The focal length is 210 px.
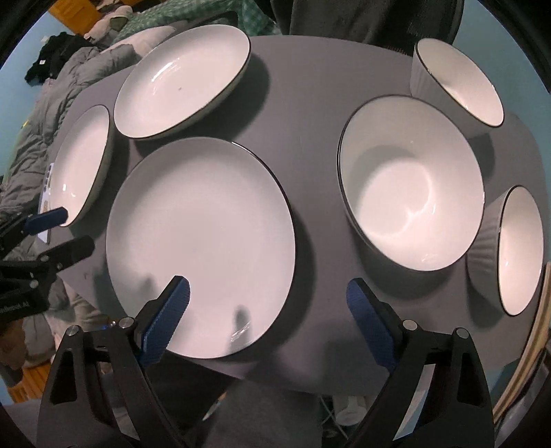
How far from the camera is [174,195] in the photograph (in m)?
0.161

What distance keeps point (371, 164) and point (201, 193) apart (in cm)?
13.0

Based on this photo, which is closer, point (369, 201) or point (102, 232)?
point (369, 201)

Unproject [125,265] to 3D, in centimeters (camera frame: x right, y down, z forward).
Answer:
(-12.5, 3.7, 15.4)

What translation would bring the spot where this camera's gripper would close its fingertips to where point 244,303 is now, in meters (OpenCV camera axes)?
(-0.018, 0.022, 0.018)

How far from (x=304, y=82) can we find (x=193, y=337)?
24.1 centimetres

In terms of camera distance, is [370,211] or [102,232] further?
[102,232]

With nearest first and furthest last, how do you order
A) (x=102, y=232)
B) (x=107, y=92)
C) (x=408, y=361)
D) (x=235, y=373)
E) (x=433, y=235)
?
(x=408, y=361) < (x=433, y=235) < (x=235, y=373) < (x=102, y=232) < (x=107, y=92)

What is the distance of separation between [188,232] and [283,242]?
77 millimetres

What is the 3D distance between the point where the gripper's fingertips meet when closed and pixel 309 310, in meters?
0.046

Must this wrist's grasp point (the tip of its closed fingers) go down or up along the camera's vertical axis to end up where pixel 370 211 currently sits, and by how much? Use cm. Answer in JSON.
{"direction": "up", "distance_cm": 4.6}

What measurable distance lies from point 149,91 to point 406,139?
0.265 m

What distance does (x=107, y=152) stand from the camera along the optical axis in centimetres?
16.2

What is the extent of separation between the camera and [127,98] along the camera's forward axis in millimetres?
175

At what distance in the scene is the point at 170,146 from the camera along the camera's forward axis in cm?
14.2

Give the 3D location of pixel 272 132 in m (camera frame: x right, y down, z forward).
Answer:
(0.004, -0.075, 0.165)

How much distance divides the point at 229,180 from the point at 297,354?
0.145 meters

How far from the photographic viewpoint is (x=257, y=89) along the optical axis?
171 millimetres

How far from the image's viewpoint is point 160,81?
0.185 m

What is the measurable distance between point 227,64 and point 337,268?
21.7 centimetres

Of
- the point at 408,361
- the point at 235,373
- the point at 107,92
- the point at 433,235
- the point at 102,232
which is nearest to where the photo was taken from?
the point at 408,361

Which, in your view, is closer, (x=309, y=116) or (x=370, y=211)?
(x=370, y=211)

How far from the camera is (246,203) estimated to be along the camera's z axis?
152mm

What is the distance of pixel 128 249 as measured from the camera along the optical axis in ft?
0.519

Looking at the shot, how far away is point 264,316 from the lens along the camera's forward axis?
13.8 cm

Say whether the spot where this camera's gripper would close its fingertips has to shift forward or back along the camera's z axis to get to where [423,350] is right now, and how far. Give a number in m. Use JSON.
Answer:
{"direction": "back", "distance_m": 0.083}

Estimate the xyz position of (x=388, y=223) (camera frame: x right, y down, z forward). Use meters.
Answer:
(0.088, 0.000, 0.137)
